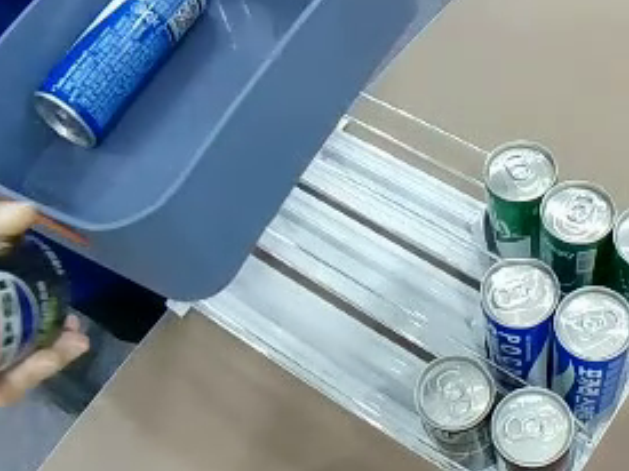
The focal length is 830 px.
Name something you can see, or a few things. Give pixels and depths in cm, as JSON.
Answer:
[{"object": "single blue-grey tub", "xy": [323, 24], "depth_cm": 44.6}]

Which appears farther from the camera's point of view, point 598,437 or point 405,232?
point 405,232

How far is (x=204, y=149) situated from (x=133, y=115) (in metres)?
0.169

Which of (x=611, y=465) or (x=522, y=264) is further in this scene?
(x=611, y=465)

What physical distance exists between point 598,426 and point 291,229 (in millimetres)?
322

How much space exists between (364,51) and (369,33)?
1.2 centimetres

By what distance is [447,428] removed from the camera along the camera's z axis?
499 mm

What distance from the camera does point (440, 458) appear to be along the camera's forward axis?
604 millimetres

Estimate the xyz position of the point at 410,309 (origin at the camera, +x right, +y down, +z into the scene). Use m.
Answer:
(0.079, 0.061, 0.676)

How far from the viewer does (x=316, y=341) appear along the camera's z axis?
68.2 centimetres

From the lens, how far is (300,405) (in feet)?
2.173

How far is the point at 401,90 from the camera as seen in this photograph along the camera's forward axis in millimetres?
803

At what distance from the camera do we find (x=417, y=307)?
67.4 cm

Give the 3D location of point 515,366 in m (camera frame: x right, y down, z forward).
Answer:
(0.140, 0.092, 0.560)

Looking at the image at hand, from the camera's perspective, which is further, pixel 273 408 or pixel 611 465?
pixel 273 408

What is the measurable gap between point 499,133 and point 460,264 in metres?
0.144

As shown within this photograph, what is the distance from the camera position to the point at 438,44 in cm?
82.4

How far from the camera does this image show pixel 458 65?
0.804 meters
